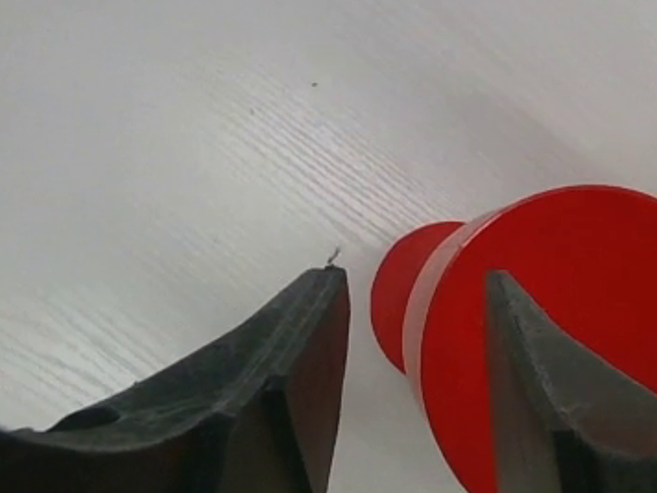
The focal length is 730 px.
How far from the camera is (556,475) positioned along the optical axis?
0.059m

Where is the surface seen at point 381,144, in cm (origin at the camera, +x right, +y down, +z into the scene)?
(2.4, -4.6, 32.9)

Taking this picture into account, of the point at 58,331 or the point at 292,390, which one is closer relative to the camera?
the point at 292,390

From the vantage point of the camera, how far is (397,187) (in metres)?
0.329

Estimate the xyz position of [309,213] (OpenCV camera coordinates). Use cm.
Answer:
(-0.8, -1.5, 32.7)

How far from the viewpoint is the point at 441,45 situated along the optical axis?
0.331 m

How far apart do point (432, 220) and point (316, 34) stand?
0.329ft

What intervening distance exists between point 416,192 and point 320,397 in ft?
0.707

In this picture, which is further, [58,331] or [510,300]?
[58,331]

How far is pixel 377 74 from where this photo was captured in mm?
330

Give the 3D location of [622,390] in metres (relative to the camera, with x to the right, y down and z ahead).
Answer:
(0.034, 0.017, 0.081)

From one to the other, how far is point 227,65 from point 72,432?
27.5 centimetres

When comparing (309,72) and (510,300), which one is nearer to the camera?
(510,300)

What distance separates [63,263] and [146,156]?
2.22 inches

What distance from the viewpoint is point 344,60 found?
1.080ft

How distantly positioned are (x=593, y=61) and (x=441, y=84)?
0.077m

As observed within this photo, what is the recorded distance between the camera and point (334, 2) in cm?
32.9

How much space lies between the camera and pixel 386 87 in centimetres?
32.9

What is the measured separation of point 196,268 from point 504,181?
0.144 meters

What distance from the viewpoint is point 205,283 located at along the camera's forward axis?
326mm

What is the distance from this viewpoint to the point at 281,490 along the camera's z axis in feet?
0.317
